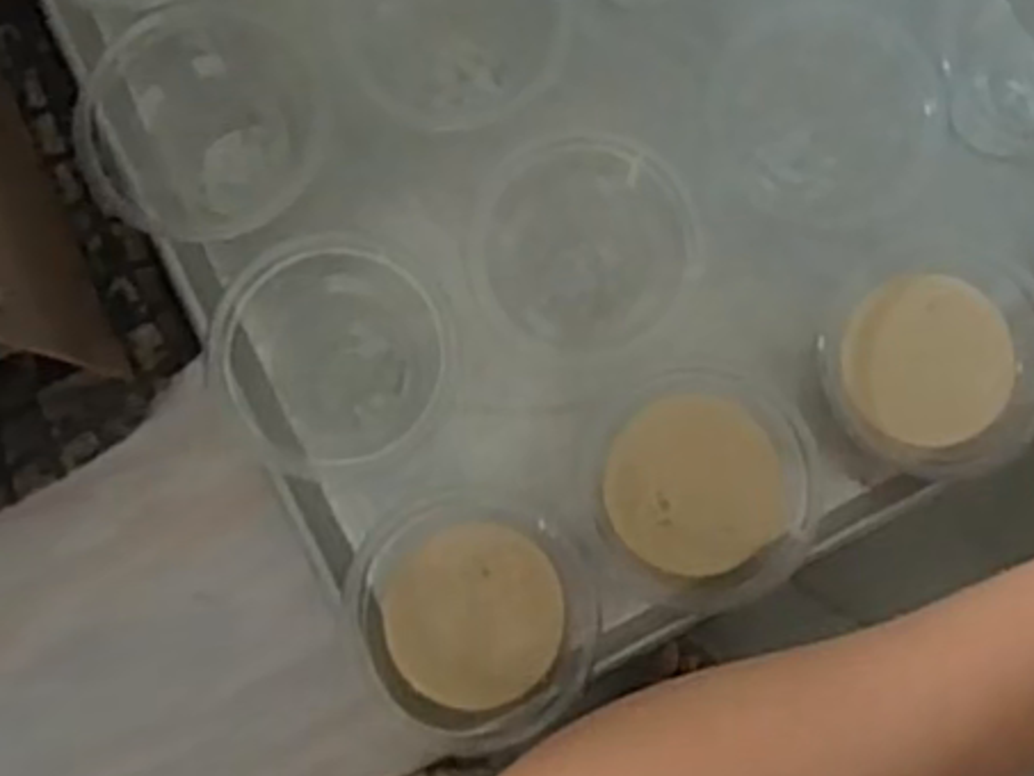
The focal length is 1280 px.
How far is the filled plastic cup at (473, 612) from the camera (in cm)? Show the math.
Edge pixels: (352, 615), (598, 615)
Real span ≈ 9.8 cm
Span in the image = 598 − 352 = 246 px
Depth = focal length × real span / span in the image = 1280 × 9.8 / 246 = 51.0 cm
